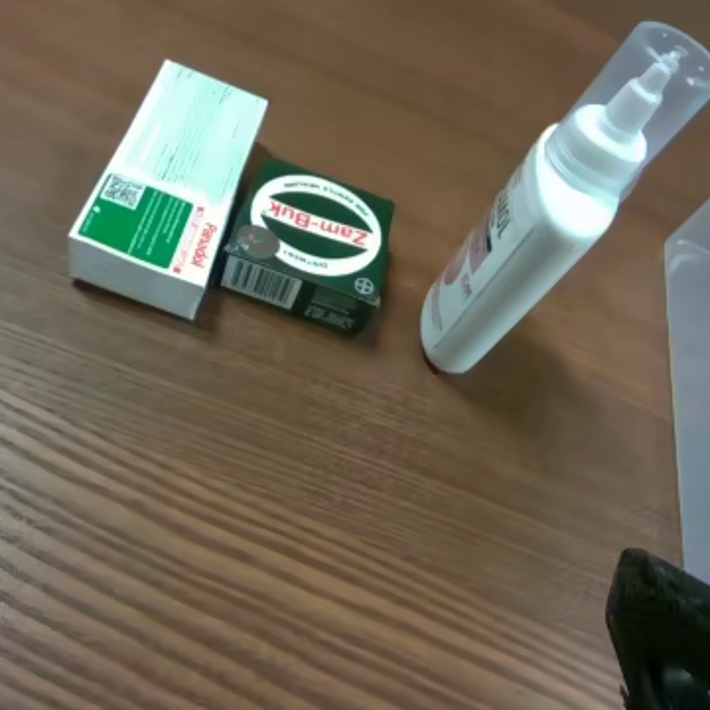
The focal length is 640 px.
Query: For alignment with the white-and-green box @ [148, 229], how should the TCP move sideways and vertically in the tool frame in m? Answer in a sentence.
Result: Correction is 0.057 metres left and 0.010 metres up.
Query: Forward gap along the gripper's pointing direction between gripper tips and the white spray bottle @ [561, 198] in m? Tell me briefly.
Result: Close to 0.133 metres.
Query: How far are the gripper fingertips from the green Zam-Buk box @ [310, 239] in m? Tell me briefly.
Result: roughly 0.183 metres
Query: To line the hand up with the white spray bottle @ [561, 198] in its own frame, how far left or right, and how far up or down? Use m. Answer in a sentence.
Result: It's 0.082 metres right and 0.028 metres up.
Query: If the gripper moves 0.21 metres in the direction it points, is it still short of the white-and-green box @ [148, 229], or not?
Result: no
